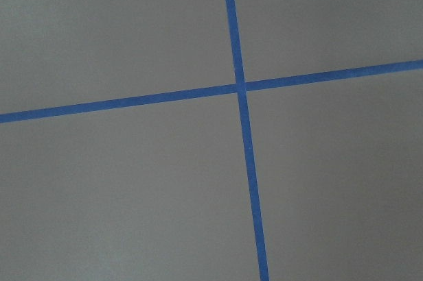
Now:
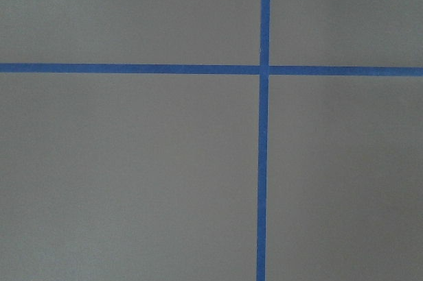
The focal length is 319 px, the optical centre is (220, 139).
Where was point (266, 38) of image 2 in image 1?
[238, 55]
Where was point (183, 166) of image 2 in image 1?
[174, 191]
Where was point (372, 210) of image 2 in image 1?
[369, 212]
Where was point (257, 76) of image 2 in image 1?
[235, 94]
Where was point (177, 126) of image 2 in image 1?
[164, 153]
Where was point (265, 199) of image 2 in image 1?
[260, 214]
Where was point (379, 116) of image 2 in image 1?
[362, 117]
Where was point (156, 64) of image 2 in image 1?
[136, 96]
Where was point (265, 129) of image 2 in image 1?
[250, 145]
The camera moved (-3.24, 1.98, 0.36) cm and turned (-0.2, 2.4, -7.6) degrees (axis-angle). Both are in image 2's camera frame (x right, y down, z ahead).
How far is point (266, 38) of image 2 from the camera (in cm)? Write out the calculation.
Same point in image 1: (238, 55)
Lens distortion: small
Without the rotation = (238, 55) rotated by (0.2, -2.4, 7.6) degrees = (236, 56)
Shift in x = 236 - 266 = -30 px
Pixels from centre = 236 - 220 = 16 px
Depth = (focal length × move right - pixels from centre × move ahead) / shift = (319 × (-3.24) - 16 × 0.36) / (-30) = (-1033.56 - 5.76) / (-30) = -1039.32 / (-30) = 34.6 cm
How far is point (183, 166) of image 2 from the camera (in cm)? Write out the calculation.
Same point in image 1: (174, 191)
Lens distortion: small
Without the rotation = (174, 191) rotated by (0.2, -2.4, 7.6) degrees = (154, 183)
Shift in x = 154 - 183 = -29 px
Pixels from centre = 154 - 220 = -66 px
Depth = (focal length × move right - pixels from centre × move ahead) / shift = (319 × (-3.24) - (-66) × 0.36) / (-29) = (-1033.56 - (-23.76)) / (-29) = -1009.8 / (-29) = 34.8 cm
